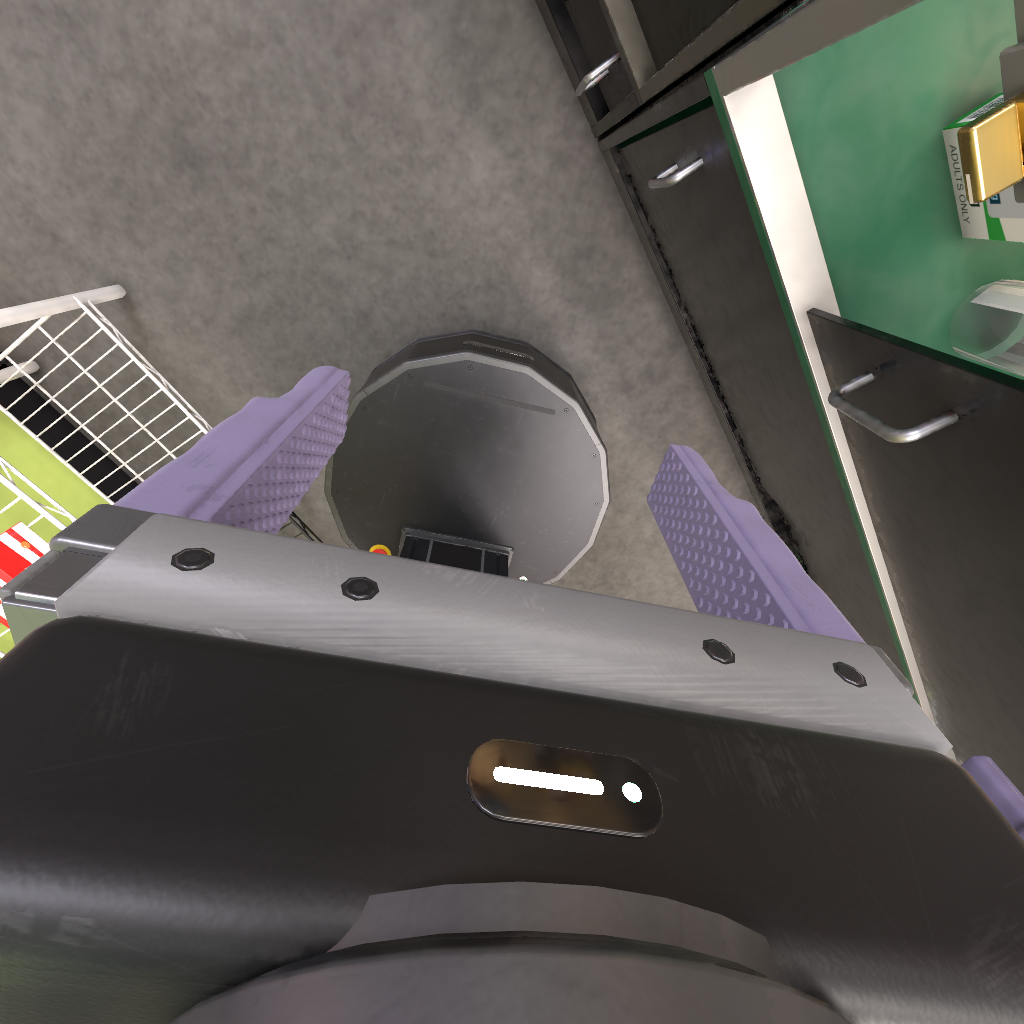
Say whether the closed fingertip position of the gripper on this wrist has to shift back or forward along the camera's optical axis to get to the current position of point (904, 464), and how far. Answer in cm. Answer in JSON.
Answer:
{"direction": "forward", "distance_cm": 30.1}

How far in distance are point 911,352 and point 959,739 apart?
0.680 metres

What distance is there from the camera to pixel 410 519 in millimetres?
1110

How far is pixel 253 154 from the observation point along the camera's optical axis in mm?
991

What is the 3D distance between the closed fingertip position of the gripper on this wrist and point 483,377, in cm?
80.6

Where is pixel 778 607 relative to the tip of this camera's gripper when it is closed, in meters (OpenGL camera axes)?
(0.057, -0.045, 0.074)

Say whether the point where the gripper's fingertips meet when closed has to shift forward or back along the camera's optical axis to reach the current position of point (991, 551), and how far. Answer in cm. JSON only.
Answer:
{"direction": "forward", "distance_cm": 23.5}

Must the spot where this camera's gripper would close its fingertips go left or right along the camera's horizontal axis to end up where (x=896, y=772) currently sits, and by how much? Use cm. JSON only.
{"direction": "right", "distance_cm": 4.7}

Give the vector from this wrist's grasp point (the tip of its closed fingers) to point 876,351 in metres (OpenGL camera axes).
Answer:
(0.300, 0.106, -0.247)

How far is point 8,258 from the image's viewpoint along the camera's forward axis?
1.078 meters

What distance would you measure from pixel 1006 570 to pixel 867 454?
178 millimetres

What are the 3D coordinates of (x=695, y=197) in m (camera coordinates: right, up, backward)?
(0.229, 0.392, -0.655)

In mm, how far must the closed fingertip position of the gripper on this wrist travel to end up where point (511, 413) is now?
825

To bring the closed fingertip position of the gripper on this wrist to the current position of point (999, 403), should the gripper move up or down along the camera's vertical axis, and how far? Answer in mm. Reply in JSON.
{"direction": "up", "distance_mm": 42}

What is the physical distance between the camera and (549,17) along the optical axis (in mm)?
848

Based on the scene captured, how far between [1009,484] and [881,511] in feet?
0.847

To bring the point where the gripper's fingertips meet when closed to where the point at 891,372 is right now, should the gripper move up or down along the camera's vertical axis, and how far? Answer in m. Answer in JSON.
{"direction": "up", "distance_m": 0.088}

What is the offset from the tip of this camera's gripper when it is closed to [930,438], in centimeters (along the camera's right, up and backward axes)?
(33.6, 3.4, -23.6)

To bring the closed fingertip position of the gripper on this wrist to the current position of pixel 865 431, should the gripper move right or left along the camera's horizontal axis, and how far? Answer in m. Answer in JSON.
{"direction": "right", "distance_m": 0.358}

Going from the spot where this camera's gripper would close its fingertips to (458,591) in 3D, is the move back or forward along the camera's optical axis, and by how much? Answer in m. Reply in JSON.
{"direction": "back", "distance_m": 0.112}
